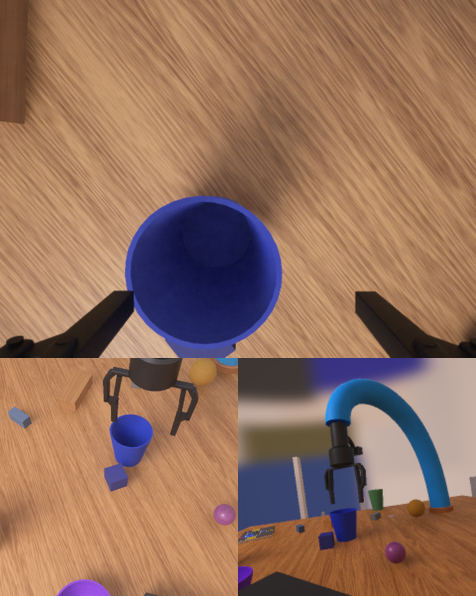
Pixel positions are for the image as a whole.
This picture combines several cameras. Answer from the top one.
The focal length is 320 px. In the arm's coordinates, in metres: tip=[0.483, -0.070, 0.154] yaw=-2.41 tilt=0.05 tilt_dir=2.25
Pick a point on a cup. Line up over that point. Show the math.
Cup: pixel (204, 272)
Spot straight below the gripper: (244, 239)
Gap right in the picture ~ -0.029 m
Gap up in the picture ~ -0.022 m
Picture right, in the arm's axes = (cos(yaw), sin(yaw)) = (cos(-2.41), sin(-2.41)) = (-0.744, -0.668)
Picture up, in the arm's axes = (-sin(yaw), cos(yaw)) = (0.668, -0.744)
Move = gap right * picture right + gap up * picture up = -0.029 * (-0.744, -0.668) + (-0.022) * (0.668, -0.744) = (0.007, 0.036) m
Target = tip + move = (0.483, -0.070) + (0.007, 0.036) = (0.490, -0.034) m
Length of the move = sqrt(0.007**2 + 0.036**2) = 0.037 m
Lined up to begin with (within 0.02 m)? 0.037 >= 0.02, so no
